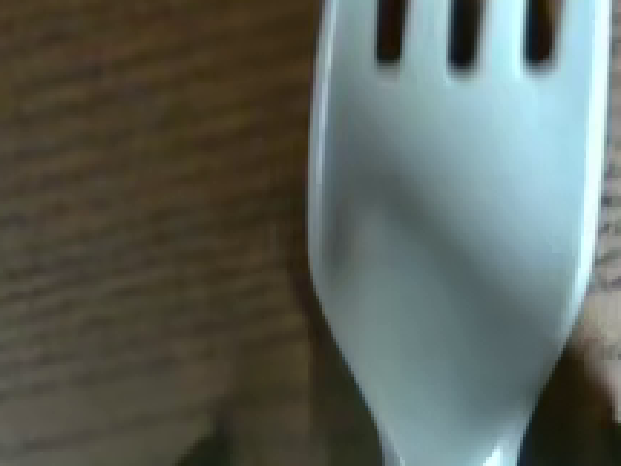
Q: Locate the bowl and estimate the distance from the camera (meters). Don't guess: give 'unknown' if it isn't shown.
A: unknown
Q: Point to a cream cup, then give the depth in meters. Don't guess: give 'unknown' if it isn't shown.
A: unknown
Q: How far apart, point to point, are point <360, 314> and point <337, 185>?
A: 0.013 m
Q: distance camera point <386, 84>
A: 0.081 m
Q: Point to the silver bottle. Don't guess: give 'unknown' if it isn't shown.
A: unknown
